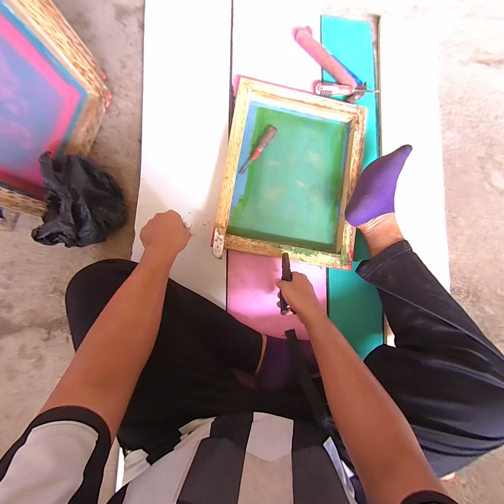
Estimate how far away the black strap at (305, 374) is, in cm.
51.8
